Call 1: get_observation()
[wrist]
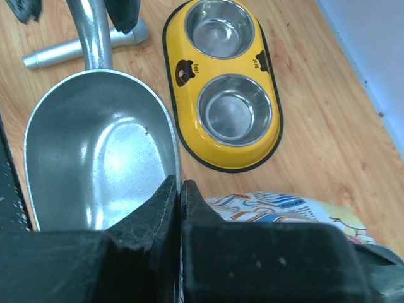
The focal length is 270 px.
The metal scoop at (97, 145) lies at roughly 0.158 m from the camera.
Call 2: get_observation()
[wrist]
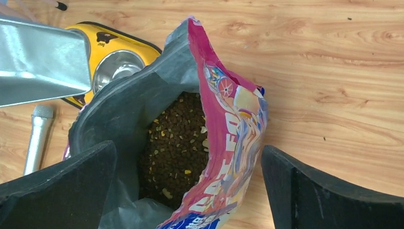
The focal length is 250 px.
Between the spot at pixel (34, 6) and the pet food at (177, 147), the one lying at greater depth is the spot at pixel (34, 6).
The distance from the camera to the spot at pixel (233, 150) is 0.229 m.
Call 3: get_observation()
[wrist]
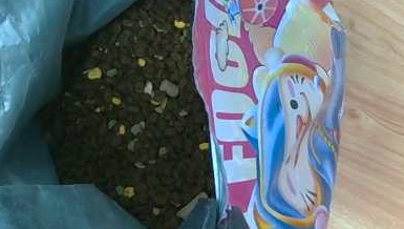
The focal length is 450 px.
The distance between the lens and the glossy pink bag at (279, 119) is 0.156 m.
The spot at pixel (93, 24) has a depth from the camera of 0.431 m.
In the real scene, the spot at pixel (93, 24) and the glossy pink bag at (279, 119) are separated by 0.313 m, point to point.
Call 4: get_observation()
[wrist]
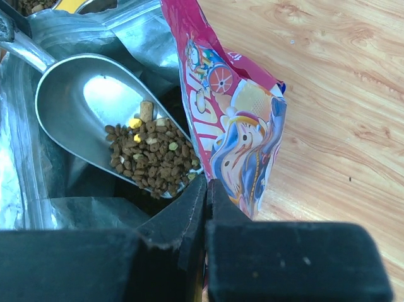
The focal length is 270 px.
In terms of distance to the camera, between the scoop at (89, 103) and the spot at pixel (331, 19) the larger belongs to the spot at pixel (331, 19).
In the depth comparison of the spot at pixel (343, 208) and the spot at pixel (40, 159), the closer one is the spot at pixel (40, 159).
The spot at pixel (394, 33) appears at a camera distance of 0.389 m.
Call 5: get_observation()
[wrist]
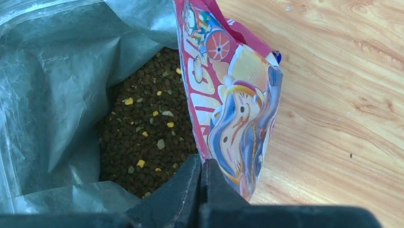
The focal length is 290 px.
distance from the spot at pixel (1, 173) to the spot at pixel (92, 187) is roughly 0.069 m
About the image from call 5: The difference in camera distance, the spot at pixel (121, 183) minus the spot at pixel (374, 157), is -0.076 m.
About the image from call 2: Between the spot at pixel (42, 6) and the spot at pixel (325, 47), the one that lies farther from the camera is the spot at pixel (42, 6).
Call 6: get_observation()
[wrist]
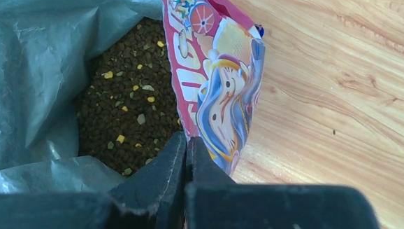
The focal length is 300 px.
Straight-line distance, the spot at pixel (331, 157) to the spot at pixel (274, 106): 0.110 m.
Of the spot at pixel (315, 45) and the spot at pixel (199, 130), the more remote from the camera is the spot at pixel (315, 45).
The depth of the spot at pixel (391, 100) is 0.425 m.
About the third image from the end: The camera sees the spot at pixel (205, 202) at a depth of 0.108 m.
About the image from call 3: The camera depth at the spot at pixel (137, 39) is 0.436 m.
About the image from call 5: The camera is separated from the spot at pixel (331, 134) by 0.420 m.
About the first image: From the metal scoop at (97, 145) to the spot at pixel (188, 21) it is 0.441 m.
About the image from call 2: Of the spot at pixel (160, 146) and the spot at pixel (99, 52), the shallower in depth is the spot at pixel (160, 146).
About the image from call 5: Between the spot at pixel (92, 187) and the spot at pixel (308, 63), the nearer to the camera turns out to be the spot at pixel (92, 187).
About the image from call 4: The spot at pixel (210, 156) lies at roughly 0.140 m from the camera.
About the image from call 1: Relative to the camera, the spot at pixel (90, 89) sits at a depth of 0.134 m.
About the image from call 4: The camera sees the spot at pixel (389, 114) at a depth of 0.395 m.
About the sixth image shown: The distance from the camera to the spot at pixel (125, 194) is 0.078 m.
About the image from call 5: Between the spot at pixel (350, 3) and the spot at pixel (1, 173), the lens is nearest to the spot at pixel (1, 173).
